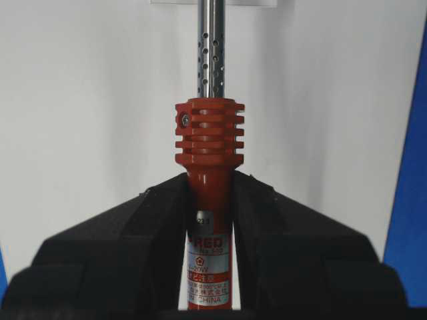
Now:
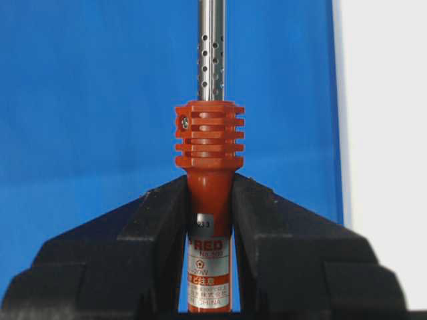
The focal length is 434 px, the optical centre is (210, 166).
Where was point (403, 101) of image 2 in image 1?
out of view
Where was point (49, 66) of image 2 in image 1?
out of view
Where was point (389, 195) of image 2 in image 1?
[49, 105]
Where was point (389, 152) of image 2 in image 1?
[43, 36]
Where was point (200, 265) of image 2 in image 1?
moved
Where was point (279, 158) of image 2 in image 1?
out of view
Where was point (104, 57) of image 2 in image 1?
out of view
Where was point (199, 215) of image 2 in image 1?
moved
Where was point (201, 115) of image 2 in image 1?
moved
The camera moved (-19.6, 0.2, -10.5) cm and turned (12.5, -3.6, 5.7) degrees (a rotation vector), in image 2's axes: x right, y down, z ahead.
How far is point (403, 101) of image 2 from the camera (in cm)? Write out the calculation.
Match in image 1: out of view, so can't triangulate
Depth by eye ~ 30.8 cm
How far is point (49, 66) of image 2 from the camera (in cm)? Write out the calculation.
Match in image 1: out of view, so can't triangulate
Depth by eye ~ 27.6 cm
